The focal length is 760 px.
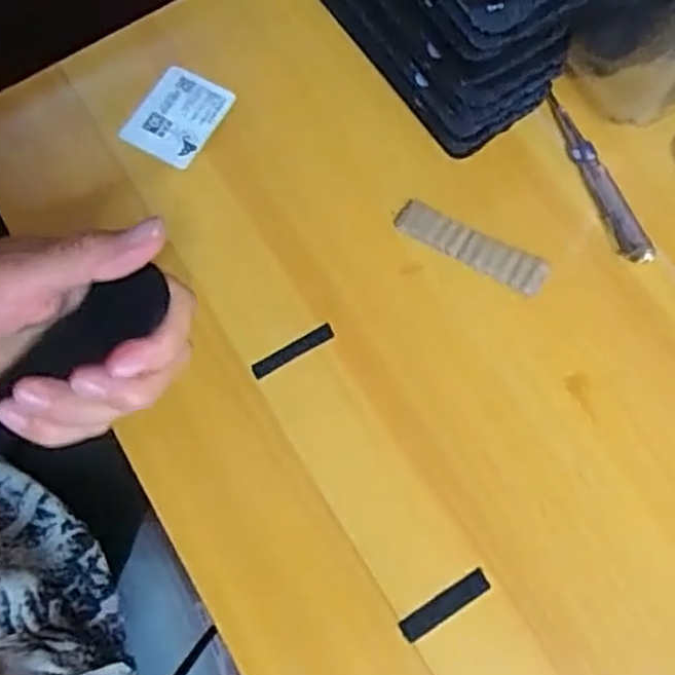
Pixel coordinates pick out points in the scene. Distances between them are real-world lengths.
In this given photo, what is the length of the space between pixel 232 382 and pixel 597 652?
0.218 metres

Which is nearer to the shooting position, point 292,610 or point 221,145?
point 292,610

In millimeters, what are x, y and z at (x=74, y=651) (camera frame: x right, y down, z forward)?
(-123, 146, 371)

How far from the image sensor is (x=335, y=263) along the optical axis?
1.390ft

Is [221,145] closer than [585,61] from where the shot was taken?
No

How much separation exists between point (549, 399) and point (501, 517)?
0.065 meters

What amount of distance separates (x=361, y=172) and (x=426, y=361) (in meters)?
0.118

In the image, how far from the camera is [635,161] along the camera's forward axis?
430 mm

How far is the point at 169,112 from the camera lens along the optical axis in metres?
0.463

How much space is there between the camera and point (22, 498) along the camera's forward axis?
44.1 cm

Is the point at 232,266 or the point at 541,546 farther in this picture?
the point at 232,266

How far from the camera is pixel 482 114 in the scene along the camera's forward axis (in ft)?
1.323

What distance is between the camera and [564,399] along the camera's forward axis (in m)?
0.398

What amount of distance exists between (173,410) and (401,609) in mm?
151

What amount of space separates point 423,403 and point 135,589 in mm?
306

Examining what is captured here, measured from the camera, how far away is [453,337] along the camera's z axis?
40.8 cm

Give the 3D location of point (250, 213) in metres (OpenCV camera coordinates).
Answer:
(-0.050, -0.072, 0.434)

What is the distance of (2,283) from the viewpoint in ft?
0.895

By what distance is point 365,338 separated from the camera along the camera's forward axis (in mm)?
412

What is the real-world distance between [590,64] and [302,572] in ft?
1.017

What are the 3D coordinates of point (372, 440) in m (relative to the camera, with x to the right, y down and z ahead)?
(0.018, 0.052, 0.399)
